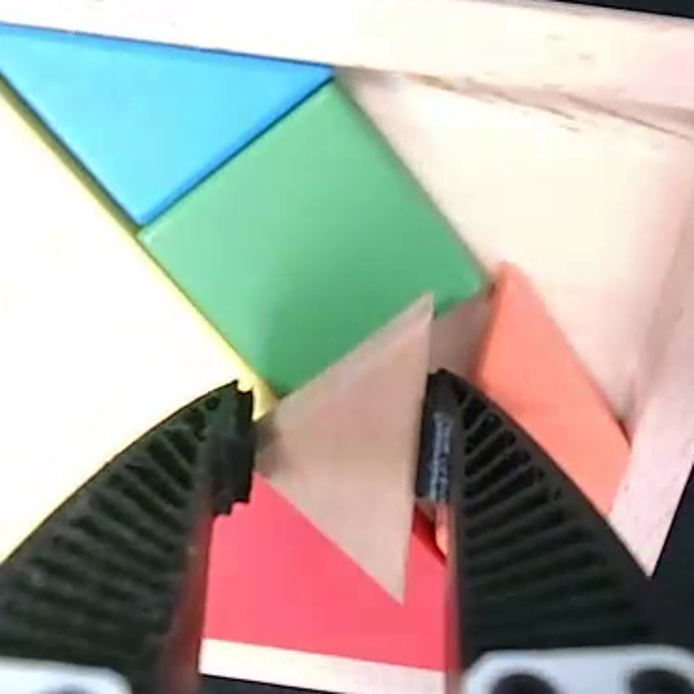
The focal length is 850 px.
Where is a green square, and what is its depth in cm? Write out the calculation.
Position in the image: (311, 242)
Edges: (219, 330), (412, 179)
Size in pixels = sqrt((412 - 219)**2 + (330 - 179)**2) = 245 px
Actual size ~ 3.6 cm
Depth = focal length * actual size / size in pixels = 850 * 3.6 / 245 = 12.5 cm
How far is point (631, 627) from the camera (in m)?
0.084
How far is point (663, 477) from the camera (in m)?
0.136
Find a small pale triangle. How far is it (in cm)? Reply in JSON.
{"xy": [354, 464], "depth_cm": 11.8}
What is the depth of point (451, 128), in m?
0.120
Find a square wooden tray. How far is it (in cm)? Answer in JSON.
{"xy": [358, 15], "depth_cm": 11.0}
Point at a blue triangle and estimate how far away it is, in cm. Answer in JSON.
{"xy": [143, 103], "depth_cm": 11.5}
